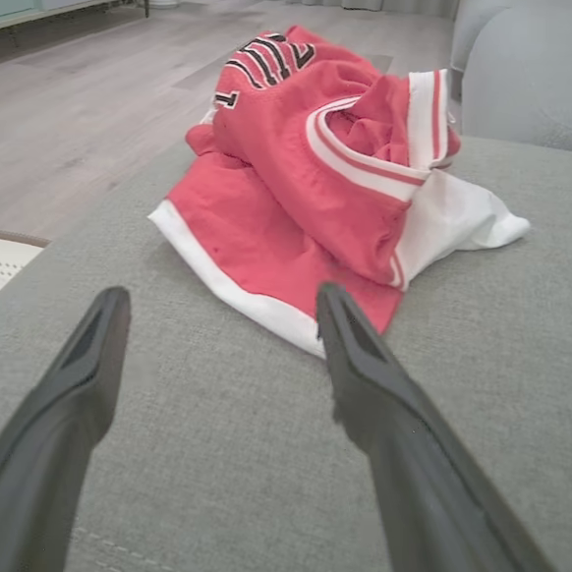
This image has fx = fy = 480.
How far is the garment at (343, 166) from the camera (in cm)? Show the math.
True size ≈ 18.0 cm
Endpoints: (193, 270), (446, 97)
Size in pixels = √((446 - 193)² + (270 - 97)²) = 306 px
Distance = focal length · true size / size in pixels = 480 · 18.0 / 306 = 28.2 cm
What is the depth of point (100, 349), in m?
0.086
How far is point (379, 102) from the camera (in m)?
0.316
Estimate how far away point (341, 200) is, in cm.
27.8
